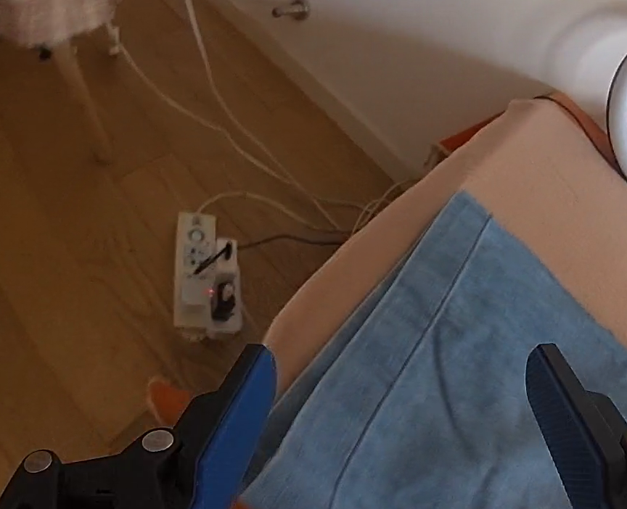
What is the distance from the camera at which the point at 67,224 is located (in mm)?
523

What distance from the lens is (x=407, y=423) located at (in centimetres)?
16.9

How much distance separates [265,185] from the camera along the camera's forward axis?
2.203ft

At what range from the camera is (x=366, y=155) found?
2.611 feet

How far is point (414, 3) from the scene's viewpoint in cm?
59.5

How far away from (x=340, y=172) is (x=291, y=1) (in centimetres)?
34.0

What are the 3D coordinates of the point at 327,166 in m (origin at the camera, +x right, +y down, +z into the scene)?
(0.022, -0.147, 0.742)

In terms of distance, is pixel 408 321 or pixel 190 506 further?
pixel 408 321

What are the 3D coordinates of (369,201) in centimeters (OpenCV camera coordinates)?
(9.2, -8.7, 73.6)

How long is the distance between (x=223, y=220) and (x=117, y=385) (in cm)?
26.6

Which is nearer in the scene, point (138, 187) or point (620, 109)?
point (620, 109)

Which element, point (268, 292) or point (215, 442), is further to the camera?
point (268, 292)

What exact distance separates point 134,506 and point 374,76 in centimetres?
74.0

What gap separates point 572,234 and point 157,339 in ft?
1.452

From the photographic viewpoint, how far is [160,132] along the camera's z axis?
25.43 inches

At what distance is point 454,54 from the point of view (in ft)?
1.954

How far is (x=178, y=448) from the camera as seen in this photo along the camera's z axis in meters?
0.077

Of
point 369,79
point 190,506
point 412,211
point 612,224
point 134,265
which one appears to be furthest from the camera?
point 369,79

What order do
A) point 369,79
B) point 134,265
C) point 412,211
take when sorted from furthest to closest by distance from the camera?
point 369,79 > point 134,265 > point 412,211

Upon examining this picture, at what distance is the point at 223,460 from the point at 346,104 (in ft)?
2.502

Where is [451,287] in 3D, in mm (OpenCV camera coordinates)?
(68, 17, 216)

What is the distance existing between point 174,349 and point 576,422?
483mm

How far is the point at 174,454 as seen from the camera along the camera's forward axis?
0.076 m
